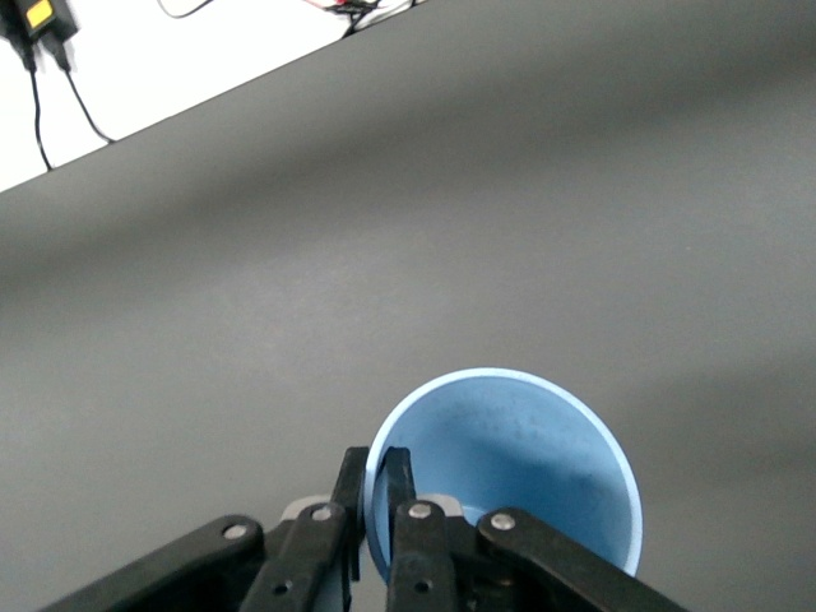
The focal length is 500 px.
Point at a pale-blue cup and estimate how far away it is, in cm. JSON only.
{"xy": [510, 466], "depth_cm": 19.2}
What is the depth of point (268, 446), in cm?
54.1
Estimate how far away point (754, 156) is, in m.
0.440
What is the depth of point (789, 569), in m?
0.430
